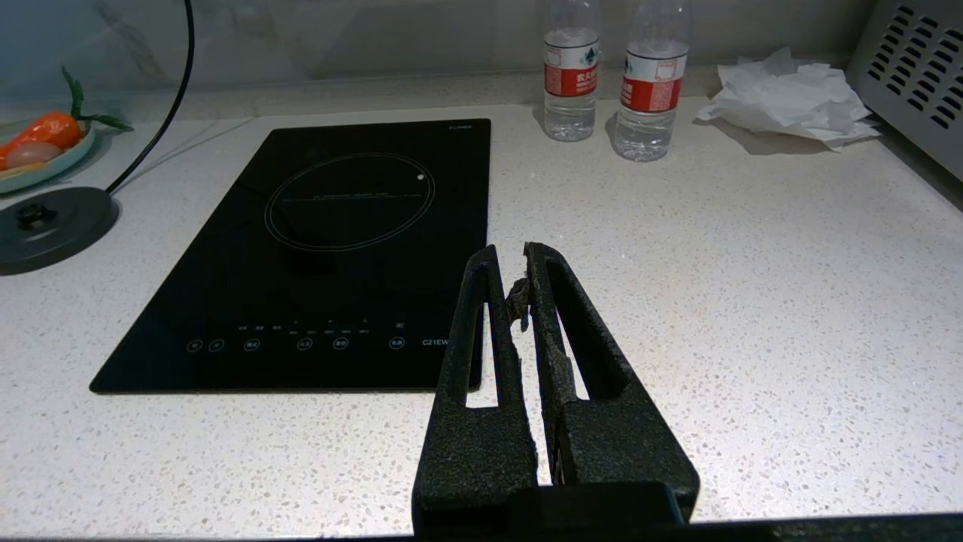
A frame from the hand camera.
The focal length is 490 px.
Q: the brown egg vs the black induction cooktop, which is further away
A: the brown egg
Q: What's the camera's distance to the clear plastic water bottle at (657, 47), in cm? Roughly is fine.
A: about 49 centimetres
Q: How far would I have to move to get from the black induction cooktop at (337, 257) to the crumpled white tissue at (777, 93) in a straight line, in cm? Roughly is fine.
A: about 56 centimetres
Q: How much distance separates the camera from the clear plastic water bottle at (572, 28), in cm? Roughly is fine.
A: about 53 centimetres
